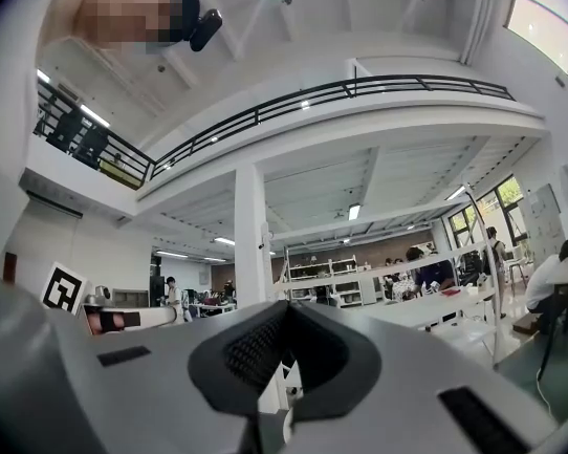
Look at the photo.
The camera sees the spot at [349, 185] at a depth of 259 centimeters.
The camera is separated from the spot at [330, 218] by 354 centimeters.
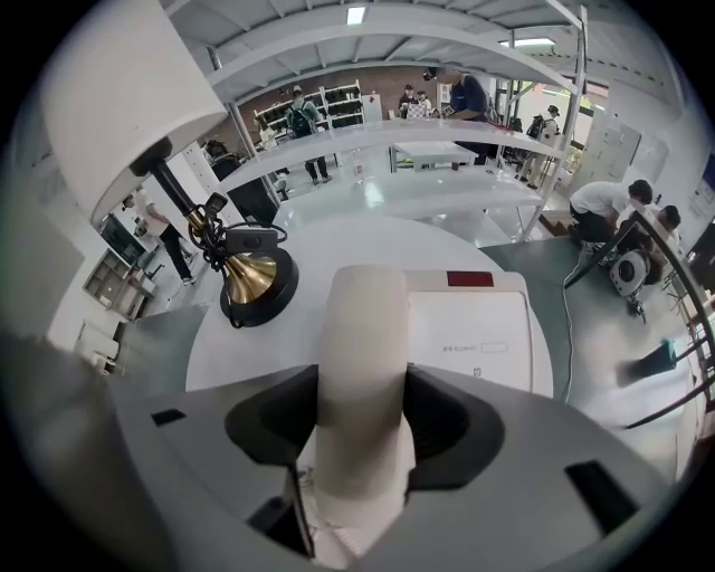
The camera sees the spot at [476, 161] at a depth of 116 centimeters.
The camera is separated from the spot at [284, 349] by 18 centimeters.
